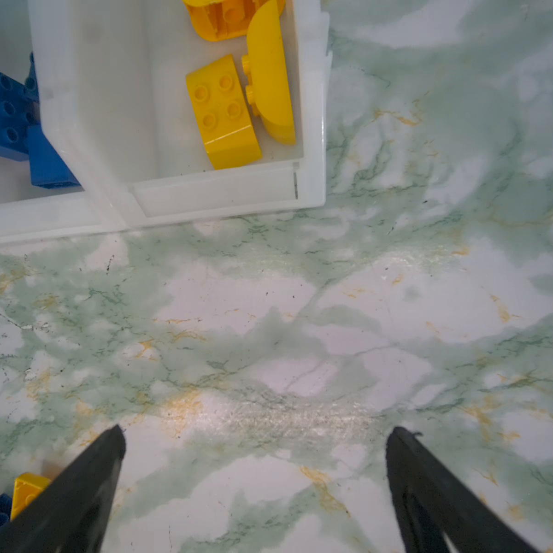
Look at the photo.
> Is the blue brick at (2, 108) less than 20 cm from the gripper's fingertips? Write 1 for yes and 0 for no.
0
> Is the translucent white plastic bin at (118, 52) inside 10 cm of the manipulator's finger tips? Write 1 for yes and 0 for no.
0
